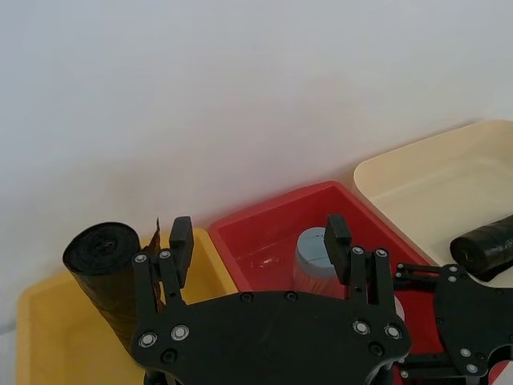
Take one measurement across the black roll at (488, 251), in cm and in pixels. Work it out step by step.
True size ≈ 6.3 cm
Edge pixels: (479, 228), (497, 274)
Size in pixels = sqrt((497 - 479)^2 + (274 - 228)^2) = 49 px
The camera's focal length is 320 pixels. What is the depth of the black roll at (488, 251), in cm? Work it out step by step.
Depth = focal length * true size / size in pixels = 320 * 6.3 / 49 = 41.1 cm
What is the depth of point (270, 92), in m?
0.32
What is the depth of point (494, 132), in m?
0.55
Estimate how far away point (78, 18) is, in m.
0.21
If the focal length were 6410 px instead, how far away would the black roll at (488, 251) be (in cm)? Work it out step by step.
Depth = focal length * true size / size in pixels = 6410 * 6.3 / 49 = 824.1 cm
